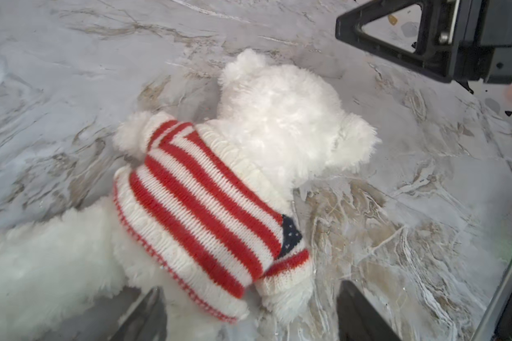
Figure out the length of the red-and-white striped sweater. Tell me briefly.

Along its longest axis, the red-and-white striped sweater measures 13.1 cm.

